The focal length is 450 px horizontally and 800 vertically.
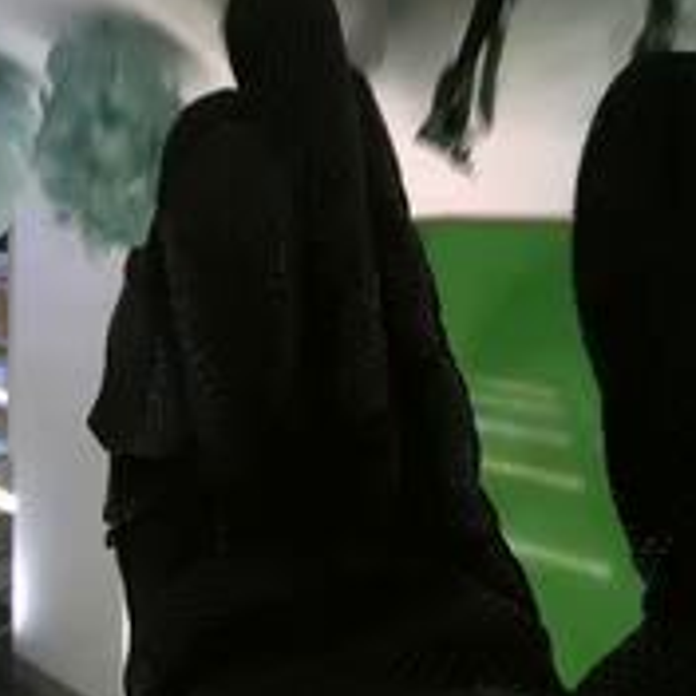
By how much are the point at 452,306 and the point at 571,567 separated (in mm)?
480

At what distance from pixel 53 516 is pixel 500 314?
10.168ft

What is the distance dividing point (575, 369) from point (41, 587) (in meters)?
3.44

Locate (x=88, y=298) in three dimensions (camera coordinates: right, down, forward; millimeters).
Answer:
(-1703, -183, 2847)

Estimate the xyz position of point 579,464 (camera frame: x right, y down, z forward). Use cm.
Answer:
(58.5, 16.6, 115.8)

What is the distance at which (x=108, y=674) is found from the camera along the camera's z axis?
2879 mm

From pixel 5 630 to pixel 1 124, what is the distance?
4.36 meters

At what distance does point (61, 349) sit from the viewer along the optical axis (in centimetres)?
292.8

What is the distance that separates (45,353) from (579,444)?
323.3 centimetres

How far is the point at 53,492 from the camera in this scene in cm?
298.2

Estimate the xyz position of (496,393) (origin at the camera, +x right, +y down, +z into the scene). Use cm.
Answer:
(39.6, 6.8, 121.7)

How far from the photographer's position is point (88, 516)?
288.8 centimetres

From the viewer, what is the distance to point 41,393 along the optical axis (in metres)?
2.99

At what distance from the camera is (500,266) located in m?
1.21

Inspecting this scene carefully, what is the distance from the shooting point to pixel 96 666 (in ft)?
9.53

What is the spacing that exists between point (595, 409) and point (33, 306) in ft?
11.06

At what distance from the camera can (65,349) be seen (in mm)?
2916

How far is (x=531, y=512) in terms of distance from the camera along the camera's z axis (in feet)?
3.91
